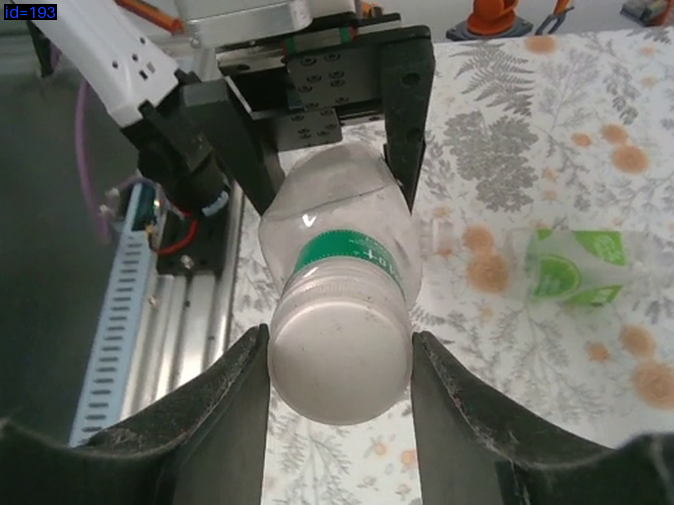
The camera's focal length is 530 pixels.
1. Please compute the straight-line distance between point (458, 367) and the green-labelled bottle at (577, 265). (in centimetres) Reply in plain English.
Just about 38.3 centimeters.
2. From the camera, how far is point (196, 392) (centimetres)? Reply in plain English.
It's roughly 9.7 centimeters from the lens.
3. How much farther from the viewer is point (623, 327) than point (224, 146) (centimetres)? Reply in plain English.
Roughly 23.1 centimeters farther from the camera.
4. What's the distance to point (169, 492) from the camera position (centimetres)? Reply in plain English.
The camera is 6.3 centimeters from point (169, 492).
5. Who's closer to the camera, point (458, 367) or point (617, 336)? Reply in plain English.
The closer one is point (458, 367).
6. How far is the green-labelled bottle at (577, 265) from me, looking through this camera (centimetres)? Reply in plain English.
Looks like 44.9 centimeters.
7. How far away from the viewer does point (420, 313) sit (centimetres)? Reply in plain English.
Close to 50.1 centimeters.
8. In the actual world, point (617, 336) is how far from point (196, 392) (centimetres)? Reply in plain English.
approx 46.8 centimeters
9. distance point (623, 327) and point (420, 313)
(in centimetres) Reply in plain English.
~18.4 centimeters
